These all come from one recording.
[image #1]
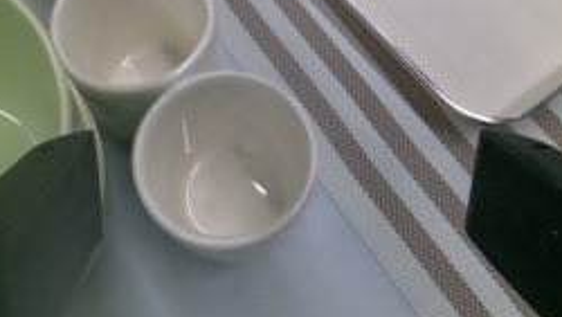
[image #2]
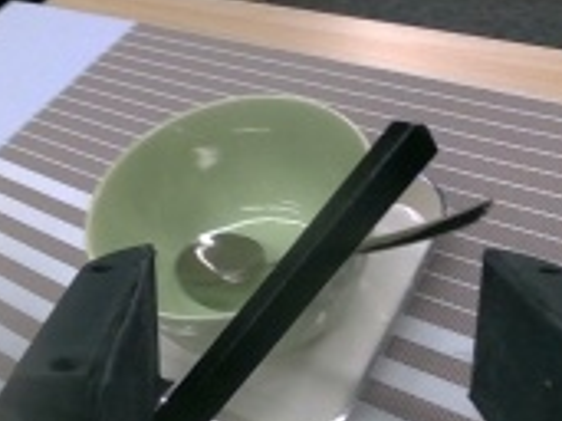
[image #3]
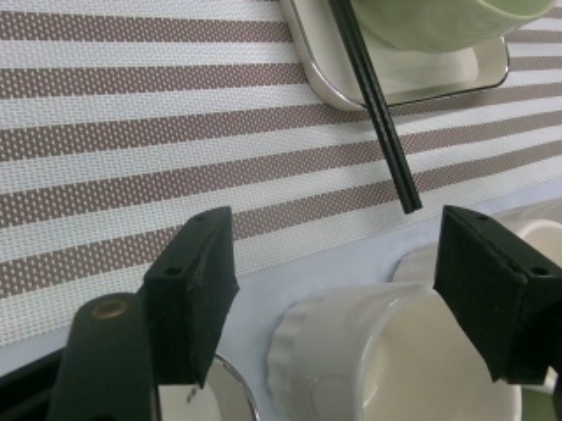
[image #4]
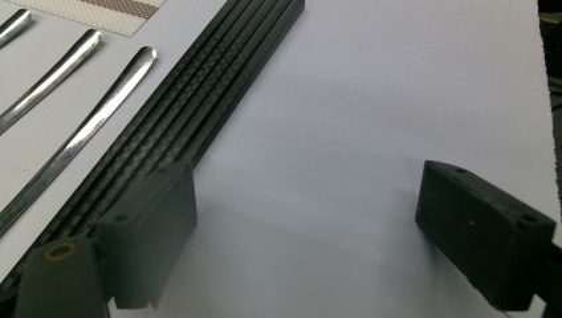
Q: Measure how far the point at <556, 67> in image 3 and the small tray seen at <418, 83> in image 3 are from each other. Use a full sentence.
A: The real-world distance between the point at <556, 67> in image 3 and the small tray seen at <418, 83> in image 3 is approximately 163 millimeters.
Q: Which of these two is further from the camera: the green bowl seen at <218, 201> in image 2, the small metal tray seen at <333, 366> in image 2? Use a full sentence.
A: Between the green bowl seen at <218, 201> in image 2 and the small metal tray seen at <333, 366> in image 2, the more distant from the lens is the green bowl.
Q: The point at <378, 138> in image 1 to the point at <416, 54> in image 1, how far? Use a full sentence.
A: The direct distance between the point at <378, 138> in image 1 and the point at <416, 54> in image 1 works out to 50 millimeters.
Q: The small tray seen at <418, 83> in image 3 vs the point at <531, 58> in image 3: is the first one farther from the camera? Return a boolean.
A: False
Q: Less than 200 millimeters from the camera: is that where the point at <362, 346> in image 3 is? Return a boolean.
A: True
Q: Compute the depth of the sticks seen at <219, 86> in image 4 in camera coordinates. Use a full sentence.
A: The distance from the camera to the sticks seen at <219, 86> in image 4 is 124 millimeters.
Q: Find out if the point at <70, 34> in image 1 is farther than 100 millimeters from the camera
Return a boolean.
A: True
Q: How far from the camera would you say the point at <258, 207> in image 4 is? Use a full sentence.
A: In camera coordinates, the point at <258, 207> in image 4 has a depth of 104 millimeters.
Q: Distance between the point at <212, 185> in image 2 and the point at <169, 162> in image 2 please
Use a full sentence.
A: In the real scene, the point at <212, 185> in image 2 and the point at <169, 162> in image 2 are separated by 24 millimeters, point to point.
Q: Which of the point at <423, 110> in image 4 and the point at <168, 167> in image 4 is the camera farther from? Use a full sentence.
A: Measured from the camera, the farther of the point at <423, 110> in image 4 and the point at <168, 167> in image 4 is the point at <423, 110> in image 4.
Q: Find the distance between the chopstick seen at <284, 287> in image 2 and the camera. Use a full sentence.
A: The chopstick seen at <284, 287> in image 2 sits 103 millimeters from the camera.
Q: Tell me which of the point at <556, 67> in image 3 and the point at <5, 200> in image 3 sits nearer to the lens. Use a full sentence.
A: Looking at the point at <556, 67> in image 3 and the point at <5, 200> in image 3, what sits nearer the lens is the point at <5, 200> in image 3.
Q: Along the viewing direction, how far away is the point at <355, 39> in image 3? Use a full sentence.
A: The point at <355, 39> in image 3 has a depth from the camera of 179 millimeters.
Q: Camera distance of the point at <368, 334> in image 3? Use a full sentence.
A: Relative to the camera, the point at <368, 334> in image 3 sits at a depth of 101 millimeters.
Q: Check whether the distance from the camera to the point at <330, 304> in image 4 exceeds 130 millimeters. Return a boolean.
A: False
